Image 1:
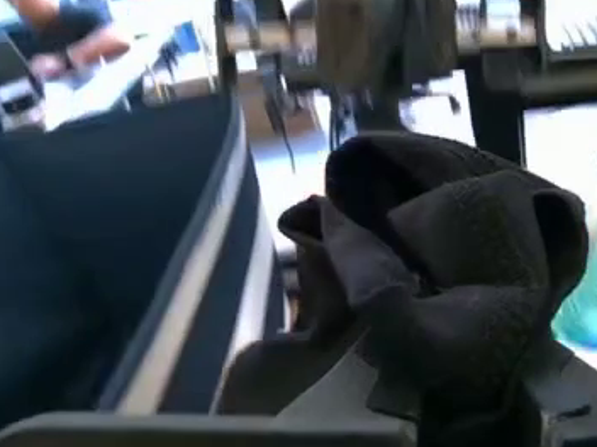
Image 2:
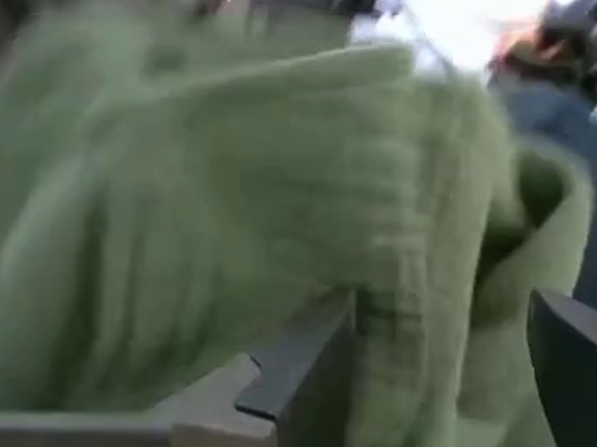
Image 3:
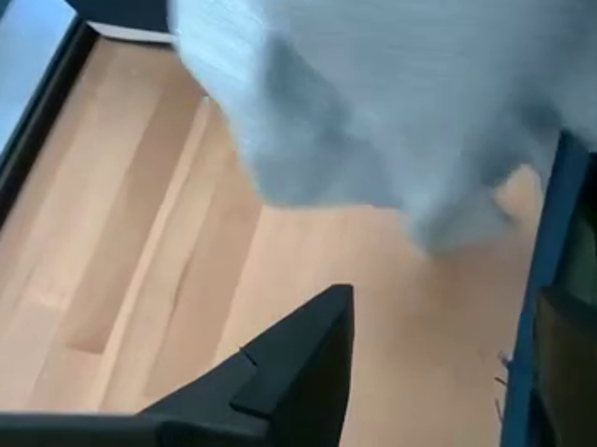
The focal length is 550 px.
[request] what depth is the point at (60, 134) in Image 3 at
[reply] Its depth is about 58 cm.
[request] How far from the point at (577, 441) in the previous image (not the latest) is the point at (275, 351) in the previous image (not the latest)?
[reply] About 5 cm apart.
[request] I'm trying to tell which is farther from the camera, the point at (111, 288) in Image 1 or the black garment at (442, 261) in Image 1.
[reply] The point at (111, 288) in Image 1 is deeper.
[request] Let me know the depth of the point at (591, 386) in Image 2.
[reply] That's 7 cm.
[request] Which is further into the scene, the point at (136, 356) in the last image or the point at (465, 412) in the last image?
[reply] I think the point at (136, 356) in the last image.
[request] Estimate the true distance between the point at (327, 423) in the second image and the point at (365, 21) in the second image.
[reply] I'd say 80 cm.
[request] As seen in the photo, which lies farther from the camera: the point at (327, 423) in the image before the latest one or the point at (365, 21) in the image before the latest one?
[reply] The point at (365, 21) in the image before the latest one sits farther back.
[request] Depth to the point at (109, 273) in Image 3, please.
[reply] I'd say 50 cm.
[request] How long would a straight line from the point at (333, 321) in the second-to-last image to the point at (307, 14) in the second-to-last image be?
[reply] Approximately 75 cm.
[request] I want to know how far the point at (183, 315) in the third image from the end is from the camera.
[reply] 31 cm from the camera.
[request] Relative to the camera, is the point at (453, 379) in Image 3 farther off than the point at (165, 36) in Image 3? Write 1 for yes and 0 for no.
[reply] 0
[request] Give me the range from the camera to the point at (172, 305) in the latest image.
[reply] Depth: 48 cm.
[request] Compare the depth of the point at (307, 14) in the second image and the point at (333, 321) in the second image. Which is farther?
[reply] Looks like the point at (307, 14) in the second image.
